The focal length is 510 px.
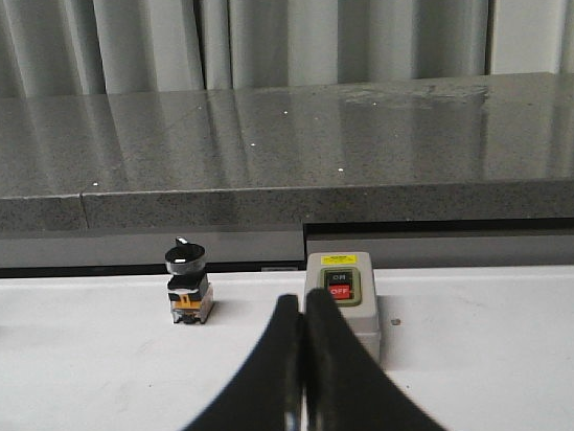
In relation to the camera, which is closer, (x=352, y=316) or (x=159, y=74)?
(x=352, y=316)

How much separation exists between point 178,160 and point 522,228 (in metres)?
0.388

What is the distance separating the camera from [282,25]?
1.074 m

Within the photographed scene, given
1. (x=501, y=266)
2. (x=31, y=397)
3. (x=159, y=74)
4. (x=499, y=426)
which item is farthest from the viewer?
(x=159, y=74)

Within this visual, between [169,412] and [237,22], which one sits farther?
[237,22]

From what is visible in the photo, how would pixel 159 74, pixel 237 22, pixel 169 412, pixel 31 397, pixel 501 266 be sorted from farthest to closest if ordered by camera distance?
pixel 159 74, pixel 237 22, pixel 501 266, pixel 31 397, pixel 169 412

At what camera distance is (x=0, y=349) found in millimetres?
464

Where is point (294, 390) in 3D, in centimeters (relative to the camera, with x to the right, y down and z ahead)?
(0.1, 2.5, 7.7)

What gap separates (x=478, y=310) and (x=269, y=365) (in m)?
0.417

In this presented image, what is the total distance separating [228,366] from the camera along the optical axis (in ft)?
1.377

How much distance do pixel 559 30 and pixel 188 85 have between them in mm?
749

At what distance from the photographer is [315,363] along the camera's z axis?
0.284 feet

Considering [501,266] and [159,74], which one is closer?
[501,266]

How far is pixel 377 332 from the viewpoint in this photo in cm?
38.5

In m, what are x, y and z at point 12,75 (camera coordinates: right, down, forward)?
(-0.607, -0.309, 1.152)

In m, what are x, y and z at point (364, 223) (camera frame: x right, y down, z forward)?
(0.079, 0.008, 0.526)

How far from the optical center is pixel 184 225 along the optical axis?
52.9cm

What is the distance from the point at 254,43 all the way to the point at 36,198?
0.655m

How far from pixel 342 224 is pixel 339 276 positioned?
0.111m

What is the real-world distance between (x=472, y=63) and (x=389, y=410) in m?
1.079

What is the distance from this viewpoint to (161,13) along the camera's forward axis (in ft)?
3.395

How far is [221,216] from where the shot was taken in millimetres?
521

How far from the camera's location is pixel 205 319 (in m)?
0.478
